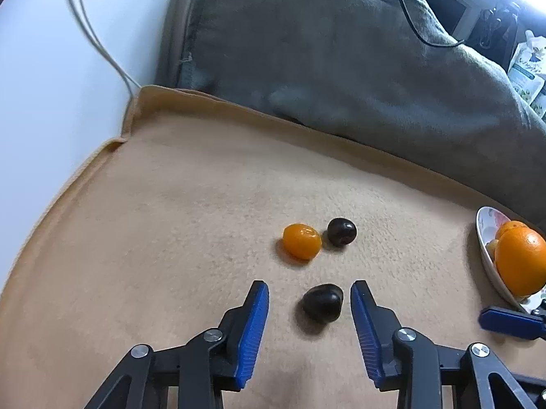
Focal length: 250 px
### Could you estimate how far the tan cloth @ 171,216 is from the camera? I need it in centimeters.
Roughly 16.3 cm

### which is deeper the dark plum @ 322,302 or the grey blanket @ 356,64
The grey blanket

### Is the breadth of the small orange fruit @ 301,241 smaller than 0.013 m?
No

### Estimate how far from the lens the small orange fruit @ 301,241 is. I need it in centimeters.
Roughly 17.2 cm

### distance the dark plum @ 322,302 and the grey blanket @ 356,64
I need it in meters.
Roughly 0.226 m

